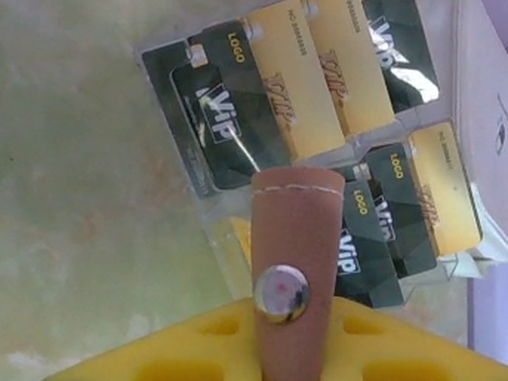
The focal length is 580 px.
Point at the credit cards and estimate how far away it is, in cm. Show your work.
Location: (299, 74)
Endpoints: (270, 6), (319, 153)
Apparent size = √((319 - 270)² + (153 - 6)²) = 155 px
Real size ≈ 8.4 cm
Distance = focal length · real size / apparent size = 580 · 8.4 / 155 = 31.4 cm
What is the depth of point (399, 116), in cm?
34.3
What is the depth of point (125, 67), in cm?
29.1
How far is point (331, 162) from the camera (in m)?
0.332
